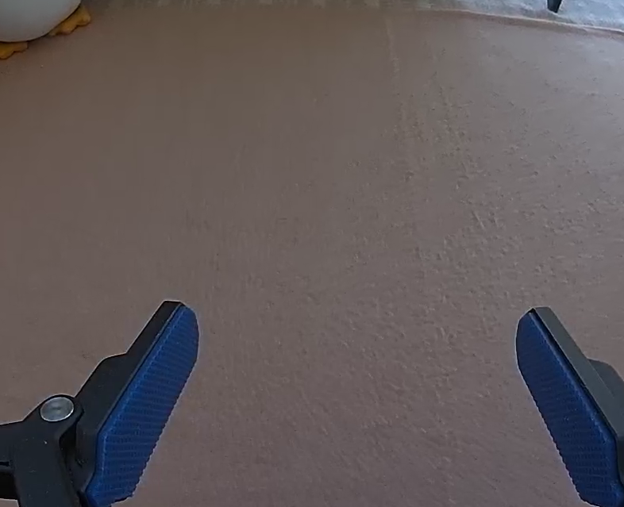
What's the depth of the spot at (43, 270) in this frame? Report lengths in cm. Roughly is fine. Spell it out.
twenty-seven centimetres
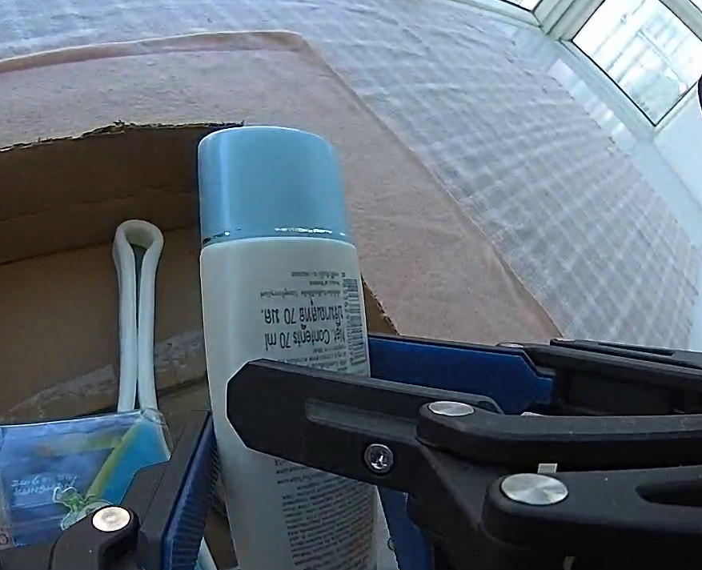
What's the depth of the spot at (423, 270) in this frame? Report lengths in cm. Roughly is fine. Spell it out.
thirty-two centimetres
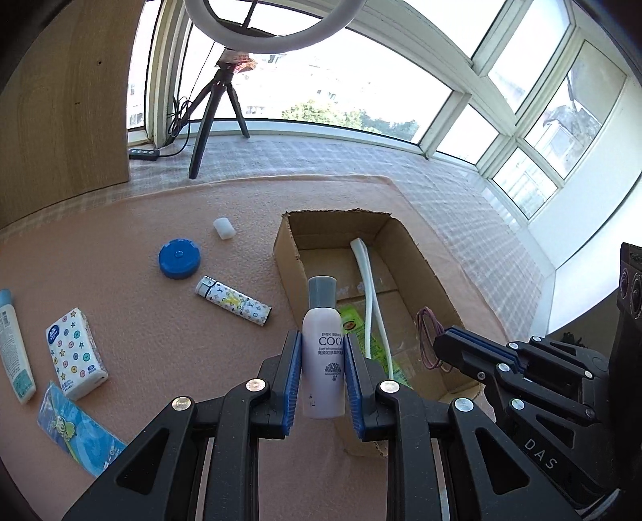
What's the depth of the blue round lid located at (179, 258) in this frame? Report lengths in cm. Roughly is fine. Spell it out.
twenty-four centimetres
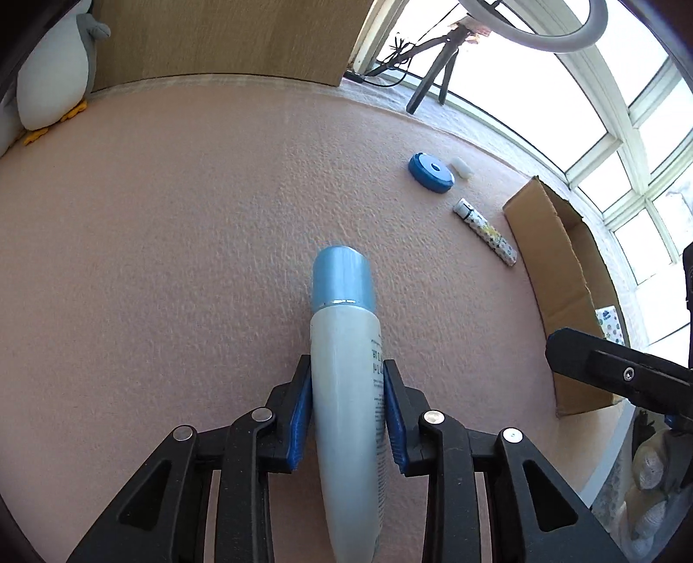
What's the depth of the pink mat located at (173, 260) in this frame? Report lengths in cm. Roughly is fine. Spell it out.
twelve centimetres
